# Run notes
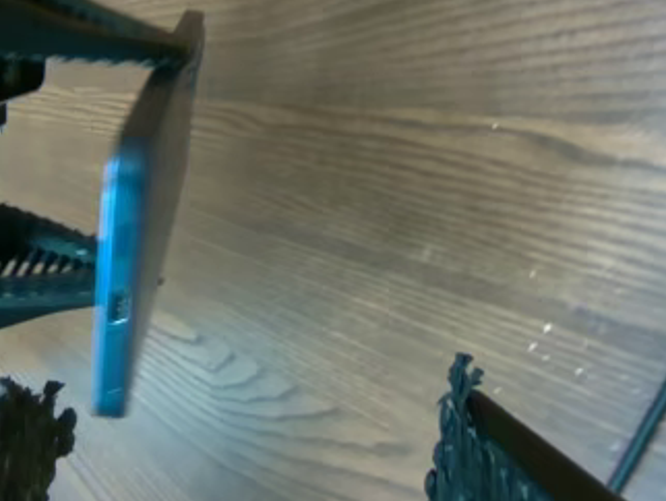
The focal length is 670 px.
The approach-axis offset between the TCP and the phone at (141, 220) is 58 mm.
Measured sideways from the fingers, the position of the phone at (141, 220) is 24 mm left.
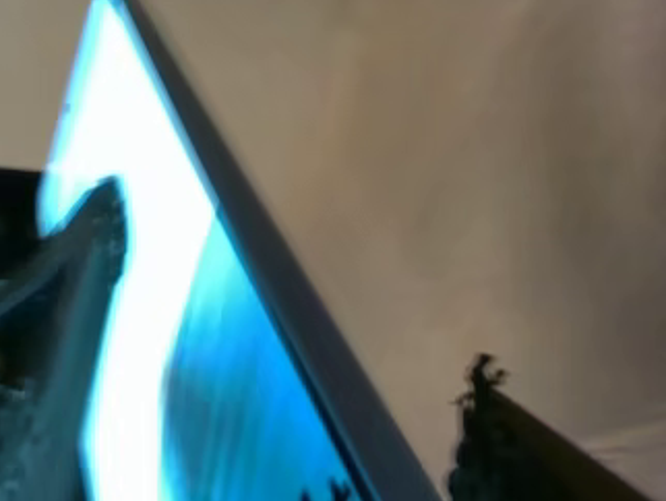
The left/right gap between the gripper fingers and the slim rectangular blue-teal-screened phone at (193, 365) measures 9 mm left.
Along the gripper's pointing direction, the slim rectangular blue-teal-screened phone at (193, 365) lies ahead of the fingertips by 16 mm.
